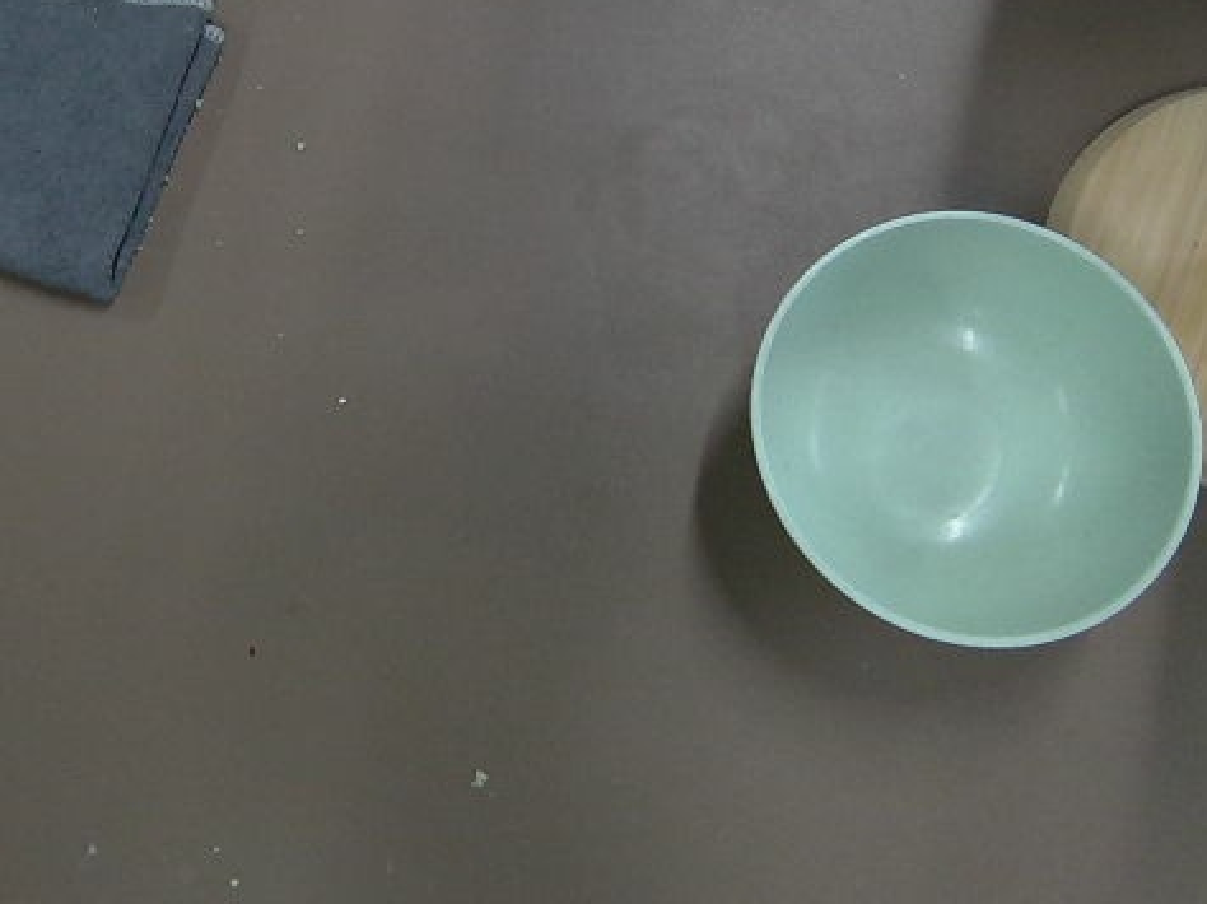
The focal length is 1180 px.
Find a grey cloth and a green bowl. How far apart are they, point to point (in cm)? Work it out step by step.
Grey cloth: at (11, 141), depth ≈ 45.5 cm
Green bowl: at (979, 429), depth ≈ 40.4 cm
Offset across the image ≈ 36.8 cm
Depth offset = 45.5 − 40.4 = 5.1 cm
Total distance = √(offset across the image² + depth offset²) = √(36.8² + 5.1²) = 37.2 cm
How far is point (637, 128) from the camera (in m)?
0.45
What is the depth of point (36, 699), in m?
0.41
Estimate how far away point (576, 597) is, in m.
0.41
